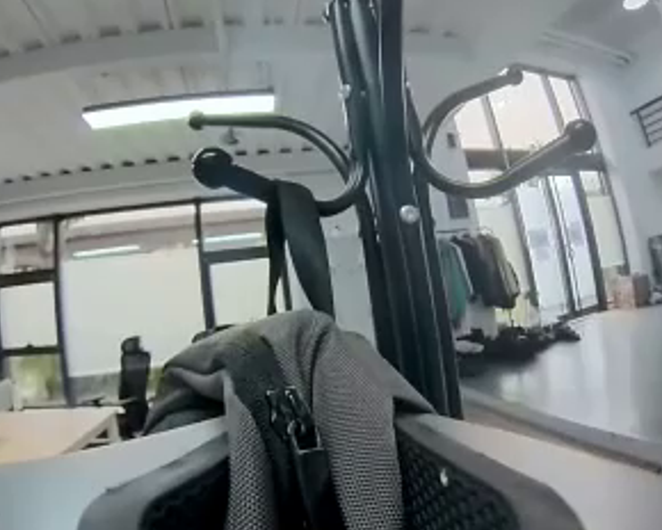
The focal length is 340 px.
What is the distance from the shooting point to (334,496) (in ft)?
0.281

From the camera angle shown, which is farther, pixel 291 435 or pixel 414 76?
pixel 414 76

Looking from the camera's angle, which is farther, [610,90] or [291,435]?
[610,90]

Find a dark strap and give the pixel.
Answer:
[302,245]

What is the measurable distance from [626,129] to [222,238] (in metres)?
6.471

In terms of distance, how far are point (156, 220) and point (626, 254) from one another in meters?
6.494

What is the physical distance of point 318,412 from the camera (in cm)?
9.8

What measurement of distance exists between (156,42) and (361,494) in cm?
218.7

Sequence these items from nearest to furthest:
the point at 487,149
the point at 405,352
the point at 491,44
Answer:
the point at 405,352 < the point at 491,44 < the point at 487,149

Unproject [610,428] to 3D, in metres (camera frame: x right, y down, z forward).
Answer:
(1.575, 0.937, 1.539)

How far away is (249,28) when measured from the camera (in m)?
1.674

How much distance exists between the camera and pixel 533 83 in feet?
14.644

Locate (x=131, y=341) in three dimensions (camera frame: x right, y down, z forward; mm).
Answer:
(-1791, 702, 2812)

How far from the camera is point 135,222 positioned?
342.4 centimetres

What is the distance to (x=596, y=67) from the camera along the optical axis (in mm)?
4440

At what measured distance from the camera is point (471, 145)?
163.87 inches

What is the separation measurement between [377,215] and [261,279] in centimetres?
351.2

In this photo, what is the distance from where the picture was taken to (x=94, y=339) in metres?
3.197
